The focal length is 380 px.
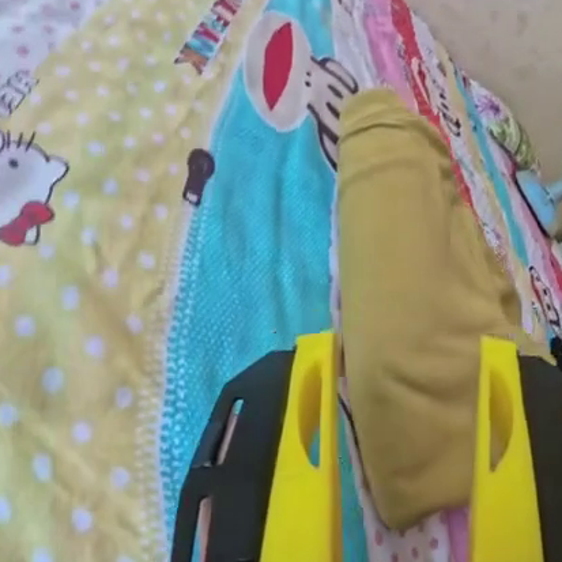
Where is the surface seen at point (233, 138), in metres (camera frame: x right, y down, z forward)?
(-0.034, -0.090, 0.244)

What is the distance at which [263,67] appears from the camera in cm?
29.9

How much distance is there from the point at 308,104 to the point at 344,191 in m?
0.10

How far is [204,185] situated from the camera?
0.699 feet

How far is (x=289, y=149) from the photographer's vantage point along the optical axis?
0.912ft

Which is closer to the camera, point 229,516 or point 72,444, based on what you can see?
point 229,516

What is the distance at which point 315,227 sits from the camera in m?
0.27

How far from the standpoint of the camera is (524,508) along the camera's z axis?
0.178 feet

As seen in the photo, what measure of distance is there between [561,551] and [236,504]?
66 millimetres

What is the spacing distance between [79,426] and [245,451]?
74 mm

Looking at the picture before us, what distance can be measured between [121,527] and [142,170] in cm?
15.4

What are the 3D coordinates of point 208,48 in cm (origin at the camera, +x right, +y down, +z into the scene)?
(-6.2, -16.7, 26.1)

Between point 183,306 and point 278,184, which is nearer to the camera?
point 183,306

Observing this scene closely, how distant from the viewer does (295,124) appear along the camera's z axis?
0.968 ft

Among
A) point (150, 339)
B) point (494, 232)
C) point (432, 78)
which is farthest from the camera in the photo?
point (432, 78)

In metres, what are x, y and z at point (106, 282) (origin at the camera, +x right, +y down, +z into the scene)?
(-0.071, -0.001, 0.154)

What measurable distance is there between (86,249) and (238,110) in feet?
0.50

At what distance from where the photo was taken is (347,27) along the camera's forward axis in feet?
1.77

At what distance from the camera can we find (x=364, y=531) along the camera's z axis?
0.17 meters

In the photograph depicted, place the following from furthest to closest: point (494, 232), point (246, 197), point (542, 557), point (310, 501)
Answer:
point (494, 232), point (246, 197), point (310, 501), point (542, 557)

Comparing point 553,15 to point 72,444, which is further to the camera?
point 553,15

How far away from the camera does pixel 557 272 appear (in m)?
0.84

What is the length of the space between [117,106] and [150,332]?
0.411ft
